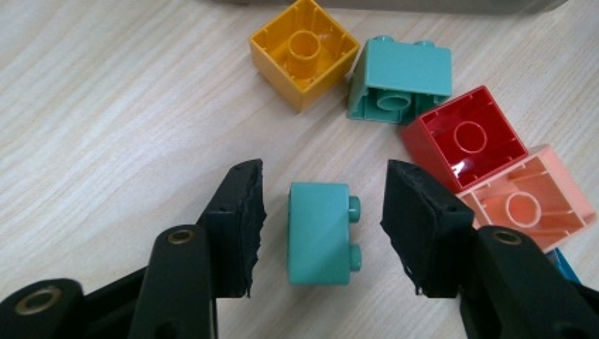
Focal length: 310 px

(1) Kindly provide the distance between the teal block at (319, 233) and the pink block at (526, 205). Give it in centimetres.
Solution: 7.9 centimetres
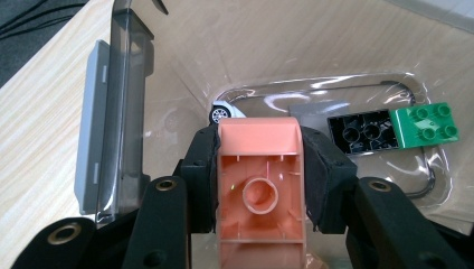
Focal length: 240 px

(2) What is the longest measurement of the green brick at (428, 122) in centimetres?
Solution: 4.5 centimetres
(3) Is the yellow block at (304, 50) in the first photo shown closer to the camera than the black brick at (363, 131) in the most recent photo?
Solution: Yes
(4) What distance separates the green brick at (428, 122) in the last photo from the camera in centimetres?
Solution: 18.8 centimetres
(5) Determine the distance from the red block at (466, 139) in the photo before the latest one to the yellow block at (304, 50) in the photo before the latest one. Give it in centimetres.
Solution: 7.5 centimetres
